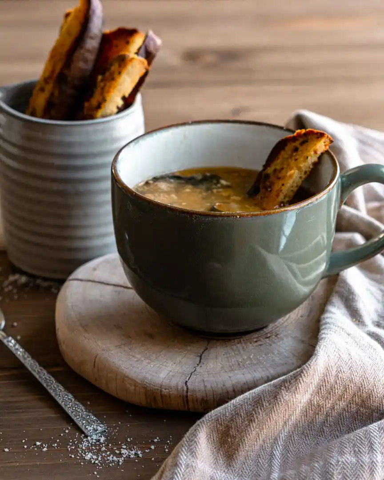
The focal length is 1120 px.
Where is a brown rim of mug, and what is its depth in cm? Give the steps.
Pixel: (221, 214)
Opposite edges: (112, 169), (334, 185)
Apparent span = √((334 − 112)² + (185 − 169)²) = 223 px
Real span ≈ 10.7 cm
Distance = focal length × real span ÷ apparent span = 1120 × 10.7 ÷ 223 = 53.7 cm
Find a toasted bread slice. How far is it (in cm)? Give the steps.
Pixel: (288, 168)
Opposite edges: (257, 205), (318, 130)
Apparent span = √((318 − 257)² + (205 − 130)²) = 97 px
Real span ≈ 5.0 cm
Distance = focal length × real span ÷ apparent span = 1120 × 5.0 ÷ 97 = 57.7 cm
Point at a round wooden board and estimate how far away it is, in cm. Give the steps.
Pixel: (169, 348)
Opposite edges: (58, 329), (305, 361)
Apparent span = √((305 − 58)² + (361 − 329)²) = 249 px
Real span ≈ 12.8 cm
Distance = focal length × real span ÷ apparent span = 1120 × 12.8 ÷ 249 = 57.6 cm
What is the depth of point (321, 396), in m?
0.532
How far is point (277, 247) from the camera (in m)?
0.535
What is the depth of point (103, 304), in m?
0.608
